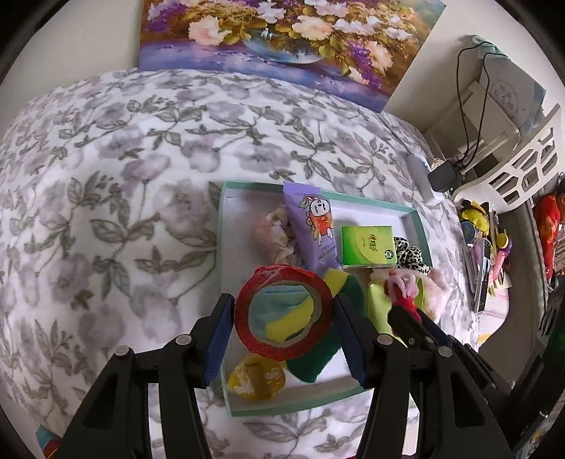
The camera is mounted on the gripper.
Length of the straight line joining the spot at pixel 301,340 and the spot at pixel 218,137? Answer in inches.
Around 11.0 in

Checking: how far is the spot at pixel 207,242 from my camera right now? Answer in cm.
Around 22.2 cm

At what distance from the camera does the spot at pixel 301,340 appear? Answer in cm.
Around 11.2 cm

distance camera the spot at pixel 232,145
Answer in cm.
Around 27.4 cm

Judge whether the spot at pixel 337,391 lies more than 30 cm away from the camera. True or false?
False

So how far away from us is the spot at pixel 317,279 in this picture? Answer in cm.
Around 12.0 cm

